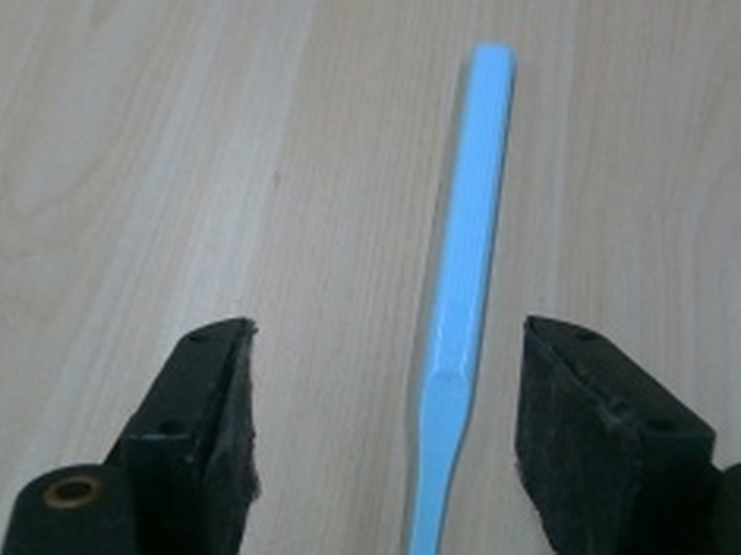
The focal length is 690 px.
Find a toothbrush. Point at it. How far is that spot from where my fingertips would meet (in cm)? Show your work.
Where the fingertips would meet: at (392, 367), depth ≈ 11.4 cm
Toothbrush: at (461, 291), depth ≈ 17.4 cm
Forward = object depth − fingertip depth = 17.4 − 11.4 = 6.0 cm
Right of the fingertips ≈ 2.3 cm
Down from the fingertips ≈ -1.5 cm
Distance = √(forward² + right² + down²) = √(6.0² + 2.3² + (-1.5)²) = 6.6 cm
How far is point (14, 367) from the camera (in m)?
0.179
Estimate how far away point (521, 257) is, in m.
0.183
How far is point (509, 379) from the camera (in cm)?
17.2
